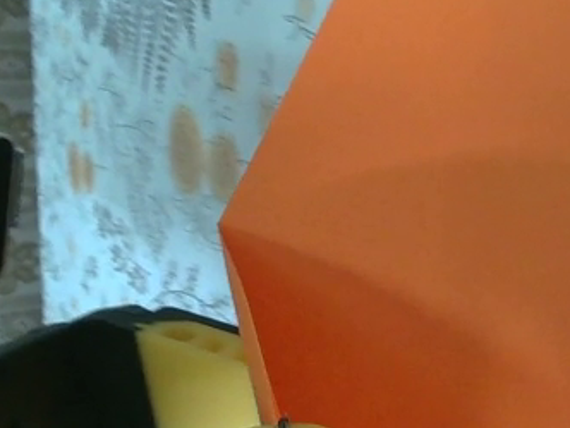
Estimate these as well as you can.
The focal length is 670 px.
Checking: how far is the spot at (376, 220) from my camera right now?
=> approximately 136 mm
Say the depth of the spot at (563, 358).
=> approximately 112 mm
Which one's further back, the spot at (200, 320) or the spot at (18, 76)?
=> the spot at (18, 76)
